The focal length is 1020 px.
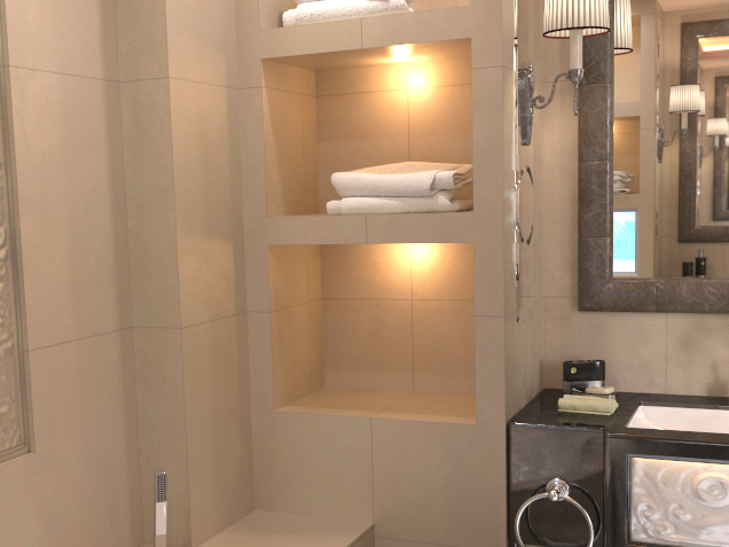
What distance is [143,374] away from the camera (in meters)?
2.67

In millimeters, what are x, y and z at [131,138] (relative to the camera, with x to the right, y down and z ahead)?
(-606, -352, 2625)

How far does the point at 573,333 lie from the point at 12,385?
1675mm

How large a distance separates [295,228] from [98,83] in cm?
68

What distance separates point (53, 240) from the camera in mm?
2366

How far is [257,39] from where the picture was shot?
9.44 ft

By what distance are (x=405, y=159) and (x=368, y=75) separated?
286mm

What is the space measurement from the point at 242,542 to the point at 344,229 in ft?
2.96

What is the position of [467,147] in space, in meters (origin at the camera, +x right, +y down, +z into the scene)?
(0.30, -0.37, 3.07)

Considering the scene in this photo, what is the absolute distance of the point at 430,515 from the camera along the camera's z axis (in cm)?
281

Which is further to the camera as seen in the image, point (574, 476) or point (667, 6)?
point (667, 6)

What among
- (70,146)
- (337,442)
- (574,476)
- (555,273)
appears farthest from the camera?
(555,273)

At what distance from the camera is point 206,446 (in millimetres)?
2742

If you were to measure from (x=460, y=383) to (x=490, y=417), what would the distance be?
1.37 feet

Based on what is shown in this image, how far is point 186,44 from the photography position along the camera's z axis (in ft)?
8.69

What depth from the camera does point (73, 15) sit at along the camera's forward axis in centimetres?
245

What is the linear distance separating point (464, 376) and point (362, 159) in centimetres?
74

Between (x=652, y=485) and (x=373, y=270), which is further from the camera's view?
(x=373, y=270)

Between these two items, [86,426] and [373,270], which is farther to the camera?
[373,270]

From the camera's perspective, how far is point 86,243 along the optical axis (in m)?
2.49

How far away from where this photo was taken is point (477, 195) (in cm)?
269

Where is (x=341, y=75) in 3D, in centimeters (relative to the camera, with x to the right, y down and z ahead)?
(-7, -61, 320)

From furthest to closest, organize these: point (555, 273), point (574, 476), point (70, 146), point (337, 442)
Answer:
point (555, 273), point (337, 442), point (574, 476), point (70, 146)
